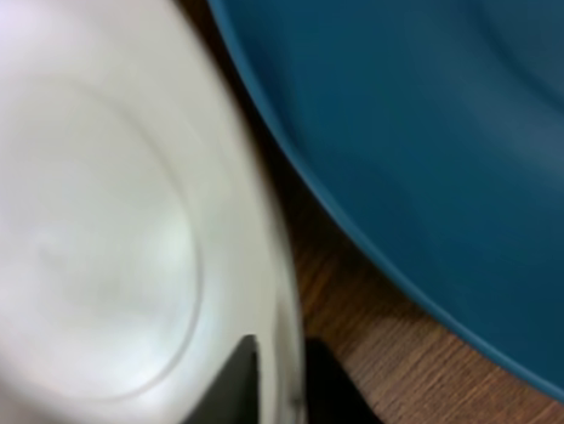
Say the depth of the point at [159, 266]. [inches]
5.0 in
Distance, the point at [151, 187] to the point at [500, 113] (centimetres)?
9.9 cm
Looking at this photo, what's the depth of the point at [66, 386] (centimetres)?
15.0 cm
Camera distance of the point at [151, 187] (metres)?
0.123 m
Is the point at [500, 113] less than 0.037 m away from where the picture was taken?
no
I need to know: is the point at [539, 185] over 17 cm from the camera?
no
